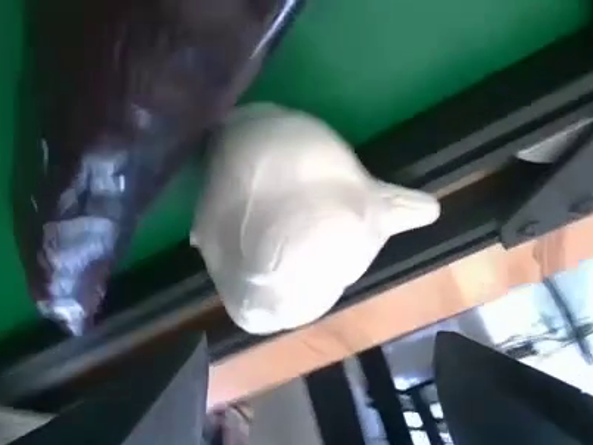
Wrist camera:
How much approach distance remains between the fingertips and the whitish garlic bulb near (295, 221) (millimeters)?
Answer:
12
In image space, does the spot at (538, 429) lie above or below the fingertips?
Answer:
below
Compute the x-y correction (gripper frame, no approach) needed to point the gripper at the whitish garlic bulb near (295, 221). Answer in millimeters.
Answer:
6 to the left, 26 up
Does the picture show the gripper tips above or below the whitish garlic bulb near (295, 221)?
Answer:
below
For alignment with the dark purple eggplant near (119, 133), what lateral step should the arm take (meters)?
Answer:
0.042 to the left
